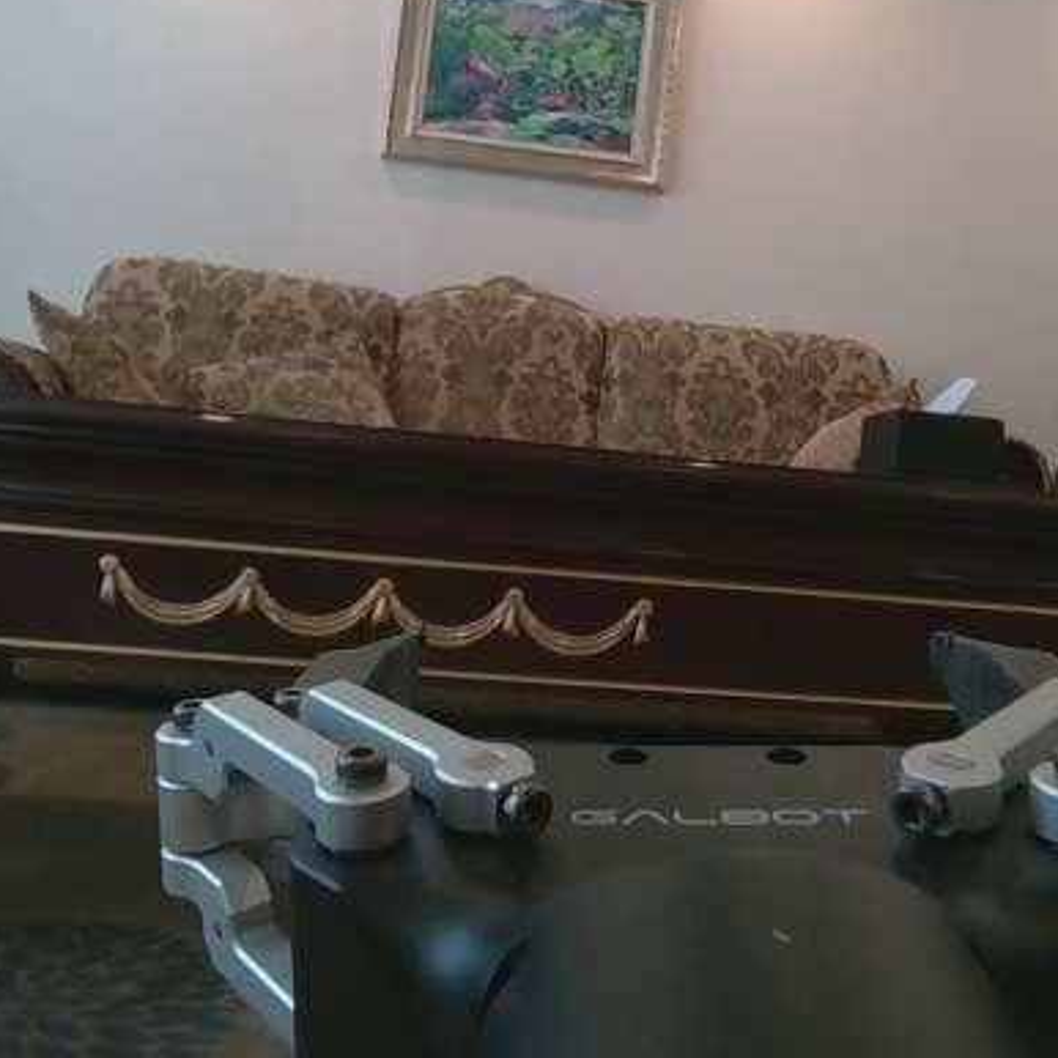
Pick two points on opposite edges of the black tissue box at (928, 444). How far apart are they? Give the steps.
Actual size ~ 15.8 cm
Endpoints: (861, 439), (1003, 451)
Size in the image = sqrt((1003 - 861)**2 + (451 - 439)**2) = 143 px
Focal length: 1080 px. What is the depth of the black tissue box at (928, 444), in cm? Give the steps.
Distance = focal length * actual size / size in the image = 1080 * 15.8 / 143 = 119.3 cm
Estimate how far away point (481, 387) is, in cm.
266.3
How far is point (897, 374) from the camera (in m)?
3.08
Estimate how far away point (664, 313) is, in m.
3.04
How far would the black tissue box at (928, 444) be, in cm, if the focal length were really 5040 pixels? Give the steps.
Distance = focal length * actual size / size in the image = 5040 * 15.8 / 143 = 556.9 cm
